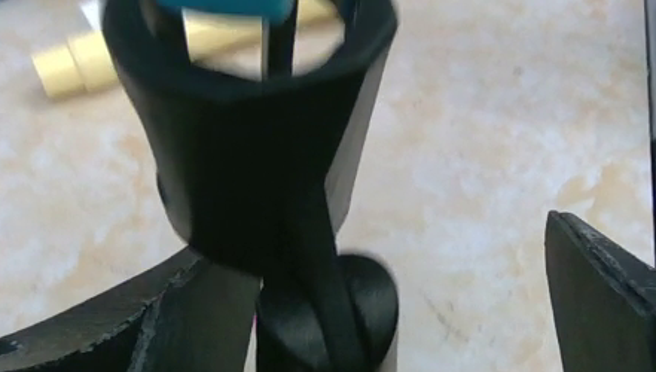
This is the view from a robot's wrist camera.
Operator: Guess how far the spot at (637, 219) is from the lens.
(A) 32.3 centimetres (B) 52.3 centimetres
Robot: A
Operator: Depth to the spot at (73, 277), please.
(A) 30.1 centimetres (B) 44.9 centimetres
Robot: A
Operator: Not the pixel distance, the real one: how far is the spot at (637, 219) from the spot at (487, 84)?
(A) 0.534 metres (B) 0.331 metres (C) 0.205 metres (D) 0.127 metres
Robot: D
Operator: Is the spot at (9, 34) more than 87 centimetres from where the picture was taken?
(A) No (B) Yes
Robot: A
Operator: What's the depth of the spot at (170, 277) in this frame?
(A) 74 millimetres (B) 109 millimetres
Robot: B
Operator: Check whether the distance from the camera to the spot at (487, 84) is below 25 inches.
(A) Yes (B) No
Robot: A
